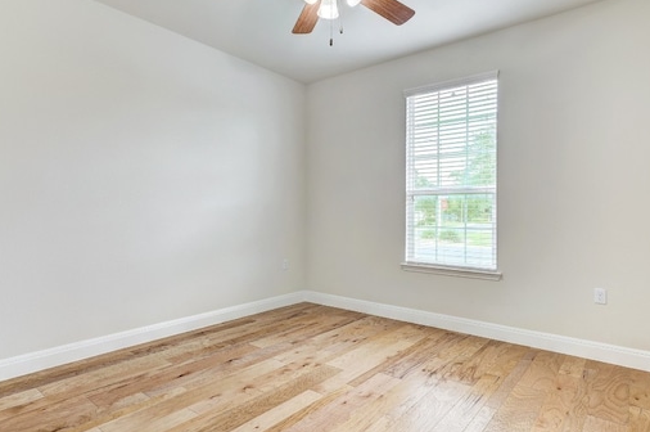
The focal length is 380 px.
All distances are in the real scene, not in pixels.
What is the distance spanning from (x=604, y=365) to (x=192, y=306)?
331 cm

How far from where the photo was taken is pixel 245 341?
319cm

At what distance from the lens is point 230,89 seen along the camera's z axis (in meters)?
3.82

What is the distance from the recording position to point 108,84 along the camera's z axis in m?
2.91

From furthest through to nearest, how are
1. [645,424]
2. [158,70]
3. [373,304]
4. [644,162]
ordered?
[373,304] > [158,70] > [644,162] > [645,424]

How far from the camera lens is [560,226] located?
3010mm

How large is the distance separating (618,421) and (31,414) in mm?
3101

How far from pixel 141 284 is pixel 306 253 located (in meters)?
2.04

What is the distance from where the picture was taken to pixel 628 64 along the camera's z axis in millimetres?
2753

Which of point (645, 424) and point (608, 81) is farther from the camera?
point (608, 81)

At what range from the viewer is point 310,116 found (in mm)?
4657

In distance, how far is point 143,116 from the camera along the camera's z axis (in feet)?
10.3

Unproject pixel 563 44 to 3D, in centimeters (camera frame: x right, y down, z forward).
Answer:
(184, -133, 299)

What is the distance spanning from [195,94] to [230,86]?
0.43 metres

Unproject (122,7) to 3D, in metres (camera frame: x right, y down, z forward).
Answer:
(-1.57, -1.62, 2.90)

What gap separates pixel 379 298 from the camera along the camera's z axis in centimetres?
403

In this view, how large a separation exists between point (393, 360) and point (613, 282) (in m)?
1.69

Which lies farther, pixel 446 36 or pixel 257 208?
pixel 257 208

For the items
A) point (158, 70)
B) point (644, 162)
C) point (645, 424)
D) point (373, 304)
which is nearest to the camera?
point (645, 424)

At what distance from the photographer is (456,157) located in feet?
11.5

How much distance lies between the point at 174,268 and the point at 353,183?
208 cm

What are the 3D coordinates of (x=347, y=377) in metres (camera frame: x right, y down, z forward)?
(0.15, 1.07, 2.51)

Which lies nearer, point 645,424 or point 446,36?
point 645,424
